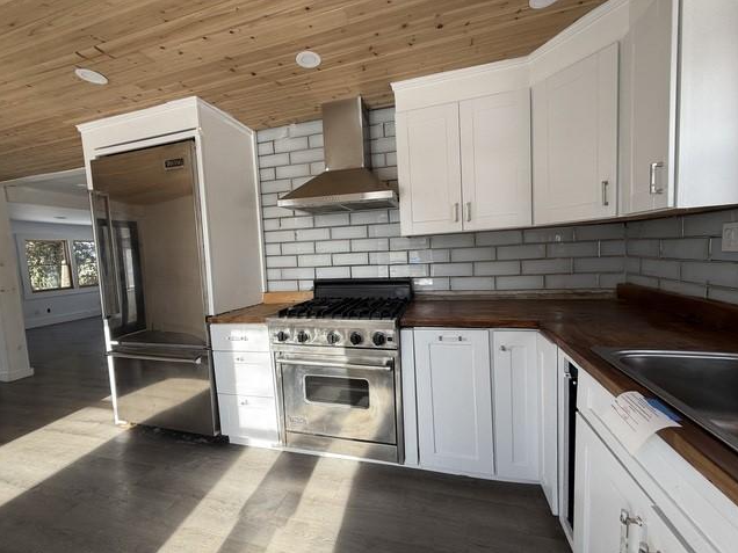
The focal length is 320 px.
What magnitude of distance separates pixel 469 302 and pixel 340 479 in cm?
144

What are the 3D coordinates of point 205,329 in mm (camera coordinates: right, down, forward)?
(-1186, 388, 2358)

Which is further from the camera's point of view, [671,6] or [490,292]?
[490,292]

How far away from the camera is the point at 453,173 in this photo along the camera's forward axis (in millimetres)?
2157

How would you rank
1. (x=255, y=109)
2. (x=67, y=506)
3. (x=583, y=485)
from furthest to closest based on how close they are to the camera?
(x=255, y=109) → (x=67, y=506) → (x=583, y=485)

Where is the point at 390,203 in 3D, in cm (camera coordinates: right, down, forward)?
(15, -51, 227)

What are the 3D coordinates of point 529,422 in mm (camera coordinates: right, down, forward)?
(875, 797, 1770)

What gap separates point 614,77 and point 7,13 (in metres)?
2.79

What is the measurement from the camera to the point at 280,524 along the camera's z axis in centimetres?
167

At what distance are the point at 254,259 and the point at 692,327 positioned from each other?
112 inches

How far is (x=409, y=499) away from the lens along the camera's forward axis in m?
1.80

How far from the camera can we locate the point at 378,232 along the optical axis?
2638 millimetres

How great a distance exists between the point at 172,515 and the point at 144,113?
266cm

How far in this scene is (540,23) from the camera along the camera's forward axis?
5.47ft

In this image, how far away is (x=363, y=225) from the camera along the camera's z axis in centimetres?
267

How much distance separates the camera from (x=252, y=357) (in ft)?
7.54

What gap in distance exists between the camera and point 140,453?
2344mm

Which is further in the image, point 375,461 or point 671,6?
point 375,461

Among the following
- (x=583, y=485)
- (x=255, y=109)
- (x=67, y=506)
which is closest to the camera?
(x=583, y=485)

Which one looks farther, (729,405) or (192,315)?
(192,315)

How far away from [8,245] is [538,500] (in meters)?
6.12

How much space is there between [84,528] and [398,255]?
2.47m

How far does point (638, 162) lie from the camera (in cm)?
138
